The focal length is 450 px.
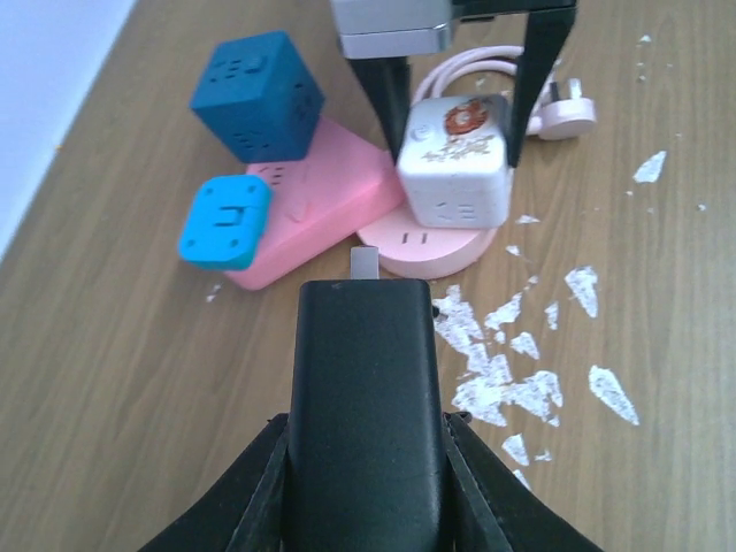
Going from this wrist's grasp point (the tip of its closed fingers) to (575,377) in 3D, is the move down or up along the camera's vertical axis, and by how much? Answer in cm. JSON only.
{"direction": "down", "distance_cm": 2.3}

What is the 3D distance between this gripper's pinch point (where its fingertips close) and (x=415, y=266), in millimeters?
206

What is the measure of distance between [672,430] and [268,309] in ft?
0.876

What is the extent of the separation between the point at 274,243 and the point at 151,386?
159 millimetres

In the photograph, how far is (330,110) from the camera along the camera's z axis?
400mm

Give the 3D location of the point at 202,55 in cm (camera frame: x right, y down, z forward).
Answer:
(-17.6, -24.3, 48.2)

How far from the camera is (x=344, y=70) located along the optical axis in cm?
41.4

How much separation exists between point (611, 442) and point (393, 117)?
0.215 metres

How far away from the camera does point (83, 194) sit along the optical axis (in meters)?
0.452

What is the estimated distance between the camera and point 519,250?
30.5 cm

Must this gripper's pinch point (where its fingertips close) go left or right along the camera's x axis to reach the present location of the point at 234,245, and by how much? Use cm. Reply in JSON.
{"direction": "left", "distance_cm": 8.5}

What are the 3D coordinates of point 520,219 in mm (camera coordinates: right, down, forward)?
(107, -43, 313)

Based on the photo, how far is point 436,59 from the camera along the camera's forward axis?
0.389m

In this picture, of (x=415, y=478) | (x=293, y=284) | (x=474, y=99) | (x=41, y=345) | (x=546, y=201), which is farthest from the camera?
(x=41, y=345)

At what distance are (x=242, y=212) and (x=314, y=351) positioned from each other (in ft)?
0.787

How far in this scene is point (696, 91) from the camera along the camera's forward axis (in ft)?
1.023

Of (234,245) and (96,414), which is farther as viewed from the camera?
(96,414)

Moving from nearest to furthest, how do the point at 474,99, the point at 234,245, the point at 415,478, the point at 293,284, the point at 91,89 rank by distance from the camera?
the point at 415,478 → the point at 474,99 → the point at 234,245 → the point at 293,284 → the point at 91,89

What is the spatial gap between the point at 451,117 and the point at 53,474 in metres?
0.383

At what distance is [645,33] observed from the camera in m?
0.341

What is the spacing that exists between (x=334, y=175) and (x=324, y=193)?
0.015 meters

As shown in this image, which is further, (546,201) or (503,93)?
(503,93)

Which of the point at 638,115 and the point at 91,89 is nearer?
the point at 638,115

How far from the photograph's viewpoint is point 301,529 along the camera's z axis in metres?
0.068

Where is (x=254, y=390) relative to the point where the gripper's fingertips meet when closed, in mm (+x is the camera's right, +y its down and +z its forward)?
(-80, 44, 225)

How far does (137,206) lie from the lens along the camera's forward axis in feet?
1.389

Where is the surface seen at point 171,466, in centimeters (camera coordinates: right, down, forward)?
(-13.7, 13.1, 31.6)
